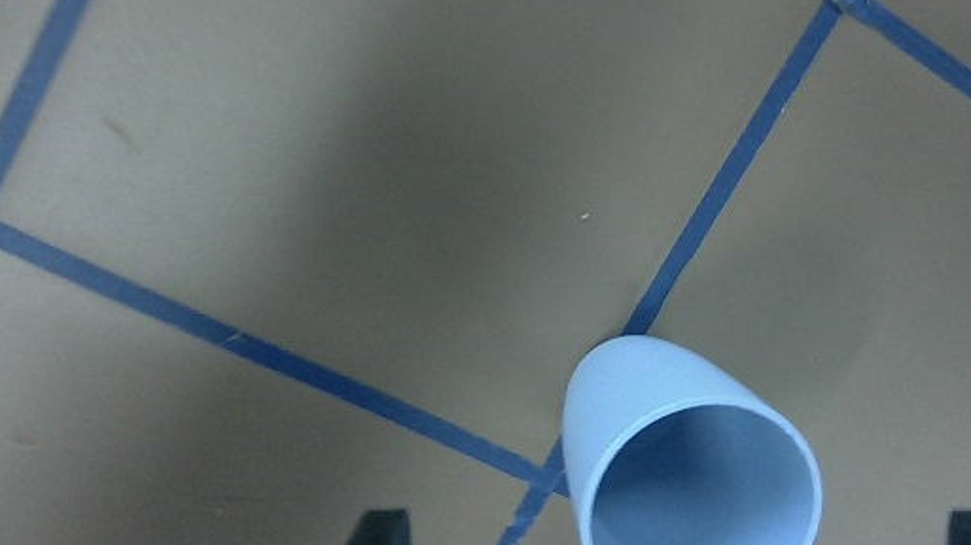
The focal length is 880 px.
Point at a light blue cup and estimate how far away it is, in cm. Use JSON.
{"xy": [693, 479], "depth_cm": 35.6}
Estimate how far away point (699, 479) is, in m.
0.354
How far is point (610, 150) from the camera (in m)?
0.355
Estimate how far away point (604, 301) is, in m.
0.369
